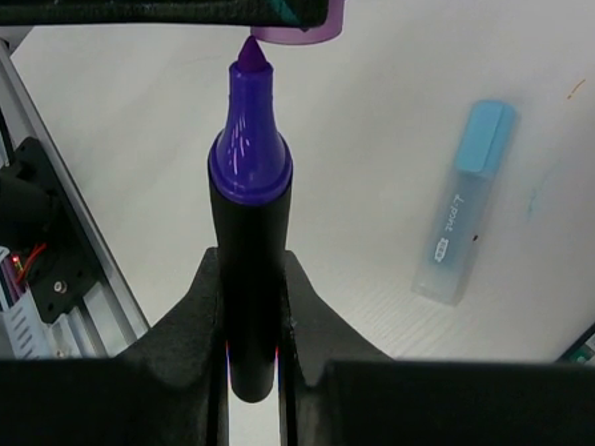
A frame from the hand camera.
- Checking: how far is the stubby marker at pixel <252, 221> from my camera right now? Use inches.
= 4
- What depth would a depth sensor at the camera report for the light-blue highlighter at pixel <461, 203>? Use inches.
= 11
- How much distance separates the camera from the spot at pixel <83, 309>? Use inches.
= 17
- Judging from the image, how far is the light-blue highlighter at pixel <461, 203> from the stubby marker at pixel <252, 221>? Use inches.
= 8
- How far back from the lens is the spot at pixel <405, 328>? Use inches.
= 12
